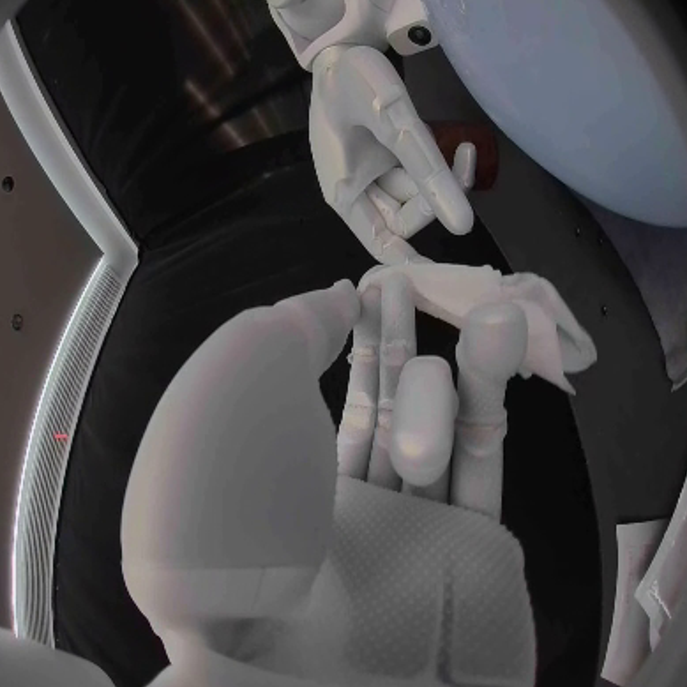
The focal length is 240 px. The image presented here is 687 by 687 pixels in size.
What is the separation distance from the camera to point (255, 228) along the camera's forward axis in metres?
0.902

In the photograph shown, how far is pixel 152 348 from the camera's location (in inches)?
30.75

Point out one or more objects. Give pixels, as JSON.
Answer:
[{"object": "plain white sheet face mask", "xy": [454, 288]}]

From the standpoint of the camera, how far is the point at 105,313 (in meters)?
0.890

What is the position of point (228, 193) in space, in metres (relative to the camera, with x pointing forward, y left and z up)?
(1.071, 0.576, 0.640)

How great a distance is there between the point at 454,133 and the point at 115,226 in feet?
5.279

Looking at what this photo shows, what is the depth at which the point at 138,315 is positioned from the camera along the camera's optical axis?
89.5 cm

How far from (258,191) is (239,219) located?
158 millimetres

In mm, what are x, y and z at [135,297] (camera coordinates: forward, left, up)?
(966, 1100, 226)

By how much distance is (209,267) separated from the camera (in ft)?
2.891

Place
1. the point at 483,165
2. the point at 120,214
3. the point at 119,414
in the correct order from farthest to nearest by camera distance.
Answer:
the point at 120,214, the point at 119,414, the point at 483,165

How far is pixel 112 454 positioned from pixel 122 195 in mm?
1102

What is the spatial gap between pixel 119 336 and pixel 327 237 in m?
1.104

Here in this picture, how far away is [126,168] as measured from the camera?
2.547 feet

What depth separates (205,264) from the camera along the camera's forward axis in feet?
2.935

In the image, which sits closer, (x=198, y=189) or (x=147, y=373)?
(x=147, y=373)

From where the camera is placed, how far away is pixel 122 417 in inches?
26.67

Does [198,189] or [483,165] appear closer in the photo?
[483,165]
